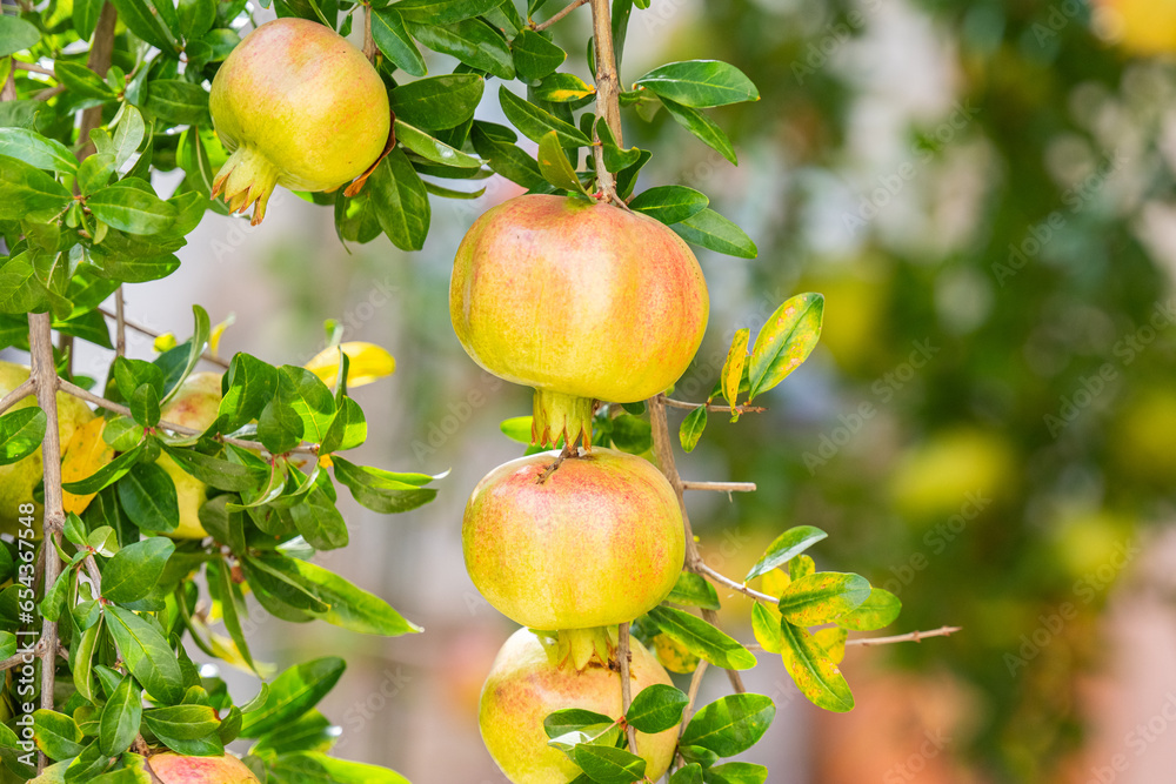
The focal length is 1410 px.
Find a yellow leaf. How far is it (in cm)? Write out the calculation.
Location: (84, 461)
Edge pixels: (69, 511), (97, 417)
Apparent size = √((97 - 69)² + (511 - 417)²) = 98 px
True size ≈ 3.5 cm
Depth = focal length × true size / apparent size = 1410 × 3.5 / 98 = 50.4 cm
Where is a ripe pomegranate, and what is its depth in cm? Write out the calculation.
Location: (576, 306)
Edge pixels: (454, 268), (701, 341)
Apparent size = √((701 - 454)² + (341 - 268)²) = 258 px
True size ≈ 7.9 cm
Depth = focal length × true size / apparent size = 1410 × 7.9 / 258 = 43.2 cm
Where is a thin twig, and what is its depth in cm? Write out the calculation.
Location: (49, 482)
Edge pixels: (42, 768), (46, 313)
Apparent size = √((46 - 42)² + (768 - 313)²) = 455 px
True size ≈ 14.9 cm
Depth = focal length × true size / apparent size = 1410 × 14.9 / 455 = 46.2 cm
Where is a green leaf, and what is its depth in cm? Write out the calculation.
Location: (341, 598)
Edge pixels: (256, 557), (418, 631)
Apparent size = √((418 - 256)² + (631 - 557)²) = 178 px
True size ≈ 6.7 cm
Depth = focal length × true size / apparent size = 1410 × 6.7 / 178 = 53.1 cm
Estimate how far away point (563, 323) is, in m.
0.426
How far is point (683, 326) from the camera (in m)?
0.443
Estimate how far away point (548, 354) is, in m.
0.428
